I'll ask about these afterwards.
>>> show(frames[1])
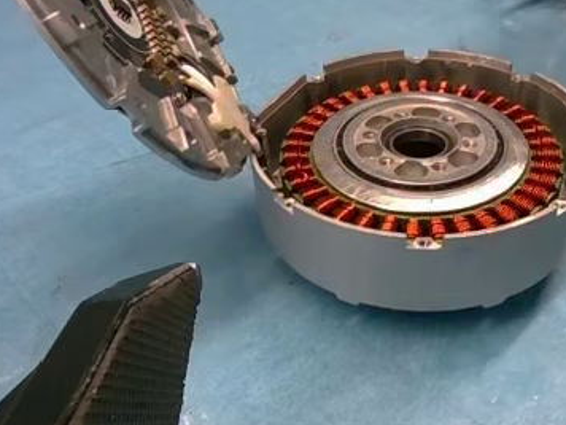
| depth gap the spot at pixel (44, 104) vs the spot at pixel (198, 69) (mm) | 88 |
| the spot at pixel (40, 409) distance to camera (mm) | 68 |
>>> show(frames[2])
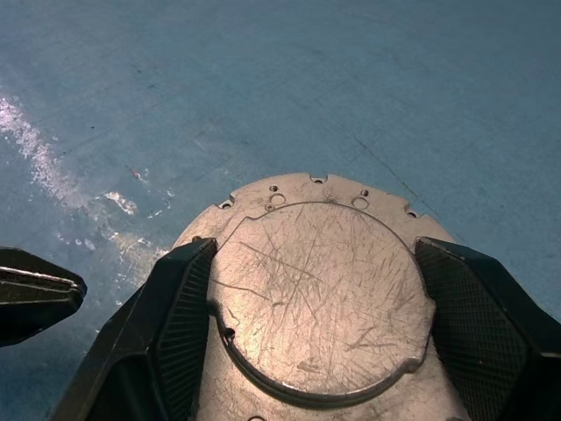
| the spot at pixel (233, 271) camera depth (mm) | 95 |
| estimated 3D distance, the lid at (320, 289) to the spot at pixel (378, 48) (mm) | 198 |
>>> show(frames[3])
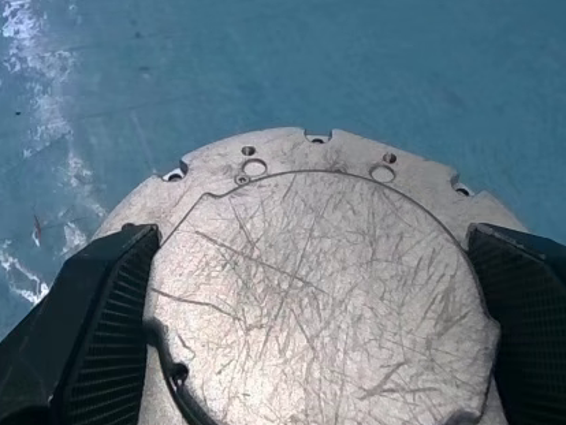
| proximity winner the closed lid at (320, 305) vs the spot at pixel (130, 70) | closed lid at (320, 305) |
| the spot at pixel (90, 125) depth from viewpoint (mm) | 157 |
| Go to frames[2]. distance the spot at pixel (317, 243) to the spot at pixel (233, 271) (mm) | 25 |
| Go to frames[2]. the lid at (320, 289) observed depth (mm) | 89 |
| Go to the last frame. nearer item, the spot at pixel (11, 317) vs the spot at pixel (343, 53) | spot at pixel (11, 317) |
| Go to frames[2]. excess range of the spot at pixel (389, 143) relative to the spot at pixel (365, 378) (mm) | 104 |
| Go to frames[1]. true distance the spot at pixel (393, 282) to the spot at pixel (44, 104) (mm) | 173 |
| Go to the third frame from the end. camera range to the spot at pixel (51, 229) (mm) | 198 |
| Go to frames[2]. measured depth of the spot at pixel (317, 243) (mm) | 98 |
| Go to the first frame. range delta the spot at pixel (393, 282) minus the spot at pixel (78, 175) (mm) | -73 |
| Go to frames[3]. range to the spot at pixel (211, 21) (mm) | 188 |
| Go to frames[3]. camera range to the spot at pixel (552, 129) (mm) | 180 |
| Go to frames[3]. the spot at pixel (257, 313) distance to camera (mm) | 89 |
